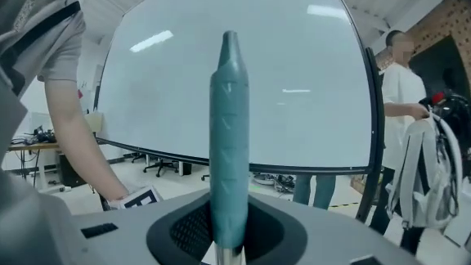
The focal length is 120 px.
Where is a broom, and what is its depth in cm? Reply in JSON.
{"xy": [229, 142], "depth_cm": 6.8}
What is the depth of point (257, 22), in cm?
26.1
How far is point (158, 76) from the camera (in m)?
0.34
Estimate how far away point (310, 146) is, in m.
0.24
